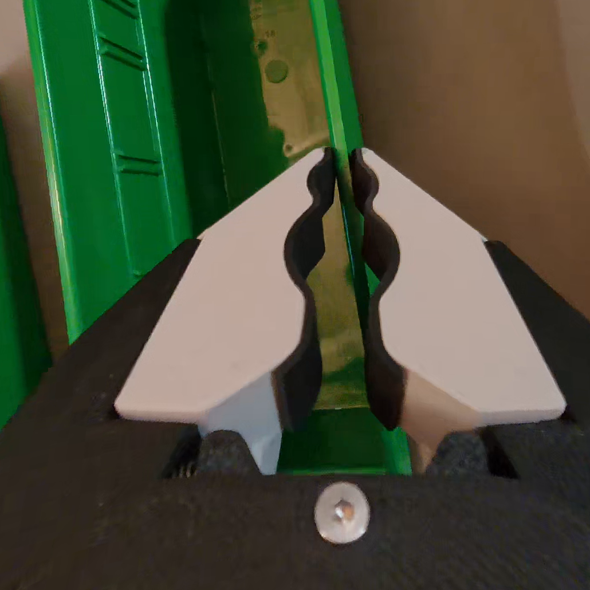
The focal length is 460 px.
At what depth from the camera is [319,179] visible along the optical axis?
0.375ft

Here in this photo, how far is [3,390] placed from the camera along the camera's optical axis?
0.262 m

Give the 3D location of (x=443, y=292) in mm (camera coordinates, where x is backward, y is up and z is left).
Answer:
(-82, 1, -27)

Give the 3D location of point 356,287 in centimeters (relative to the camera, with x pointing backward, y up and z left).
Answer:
(-14.1, 0.4, -2.0)

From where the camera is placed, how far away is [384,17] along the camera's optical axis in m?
0.205

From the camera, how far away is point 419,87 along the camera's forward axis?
0.683 feet

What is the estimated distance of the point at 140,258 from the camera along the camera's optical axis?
190mm

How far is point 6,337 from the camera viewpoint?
26.9 cm

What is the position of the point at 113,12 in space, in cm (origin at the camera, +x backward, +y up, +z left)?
(-18.0, 11.8, 7.4)

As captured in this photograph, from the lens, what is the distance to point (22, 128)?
0.281 meters

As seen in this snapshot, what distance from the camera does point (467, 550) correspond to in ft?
0.171

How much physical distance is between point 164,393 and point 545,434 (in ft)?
0.174

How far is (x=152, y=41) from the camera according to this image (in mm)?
199
